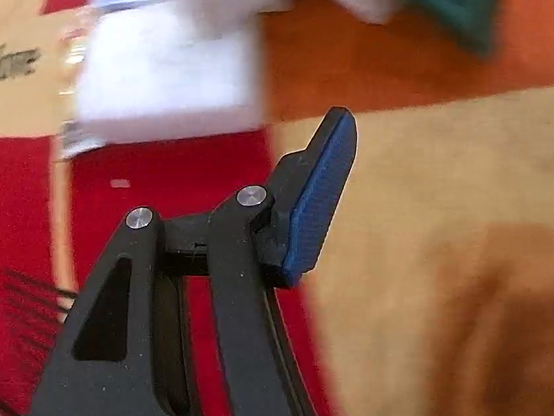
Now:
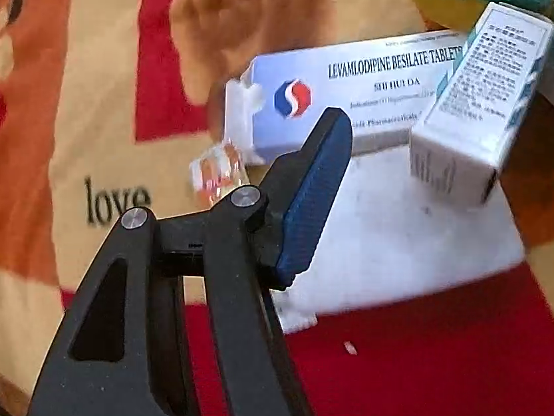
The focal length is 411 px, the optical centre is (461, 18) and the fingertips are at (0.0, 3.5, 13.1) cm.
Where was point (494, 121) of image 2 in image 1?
out of view
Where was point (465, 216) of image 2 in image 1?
[207, 52]
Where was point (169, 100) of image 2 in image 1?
out of view
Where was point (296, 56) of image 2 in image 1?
out of view
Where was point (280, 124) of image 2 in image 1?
out of view
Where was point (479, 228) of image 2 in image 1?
[214, 64]
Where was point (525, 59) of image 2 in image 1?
out of view
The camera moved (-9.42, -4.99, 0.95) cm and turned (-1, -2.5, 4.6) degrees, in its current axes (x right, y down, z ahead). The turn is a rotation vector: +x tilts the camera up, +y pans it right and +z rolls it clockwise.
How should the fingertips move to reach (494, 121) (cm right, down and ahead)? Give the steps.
In image 1: out of view, so can't triangulate
Estimated depth ≈ 12.1 cm
Right of the camera = (x - centre x) · depth / focal length = (494 - 461) · 12.1 / 411 = 1.0 cm
Down from the camera = (y - centre y) · depth / focal length = (121 - 18) · 12.1 / 411 = 3.0 cm
From the fingertips = (right, down, depth) - fingertips = (1.0, 3.0, 12.1) - (0.0, 3.5, 13.1) = (1.0, -0.5, -1.0) cm
Between the fingers? yes
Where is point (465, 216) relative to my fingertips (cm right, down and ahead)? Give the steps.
In image 1: (207, 52)
Lens distortion: too large to triangulate
Estimated depth ≈ 13.2 cm
Right of the camera ≈ 0.1 cm
Down from the camera ≈ 6.9 cm
From the fingertips = (right, down, depth) - fingertips = (0.1, 6.9, 13.2) - (0.0, 3.5, 13.1) = (0.1, 3.4, 0.1) cm
Between the fingers? no
